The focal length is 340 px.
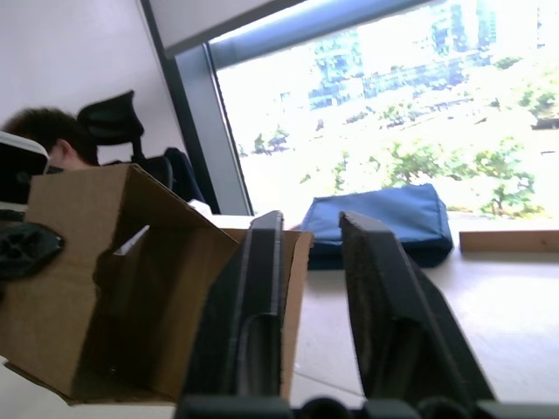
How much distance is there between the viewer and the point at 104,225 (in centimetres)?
13.1

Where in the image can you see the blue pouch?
(384, 223)

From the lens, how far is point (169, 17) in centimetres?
101.6

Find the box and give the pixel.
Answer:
[131, 280]

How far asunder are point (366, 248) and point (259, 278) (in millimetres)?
25

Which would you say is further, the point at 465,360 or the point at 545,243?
the point at 545,243

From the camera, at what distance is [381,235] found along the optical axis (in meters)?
0.078

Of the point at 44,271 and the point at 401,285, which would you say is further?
the point at 44,271

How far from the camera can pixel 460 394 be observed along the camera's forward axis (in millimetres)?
57

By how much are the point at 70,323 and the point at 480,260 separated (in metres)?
0.445

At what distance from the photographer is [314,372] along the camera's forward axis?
1.079 feet

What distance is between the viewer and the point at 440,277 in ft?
1.357

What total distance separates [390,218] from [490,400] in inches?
19.48

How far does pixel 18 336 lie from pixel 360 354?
13.4 centimetres

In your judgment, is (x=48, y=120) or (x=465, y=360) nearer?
(x=465, y=360)

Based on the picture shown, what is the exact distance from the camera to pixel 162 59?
1102 millimetres

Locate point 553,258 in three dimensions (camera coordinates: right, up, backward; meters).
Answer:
(0.316, -0.057, -0.387)

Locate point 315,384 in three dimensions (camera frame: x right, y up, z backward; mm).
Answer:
(33, -162, -314)

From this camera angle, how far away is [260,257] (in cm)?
7.2
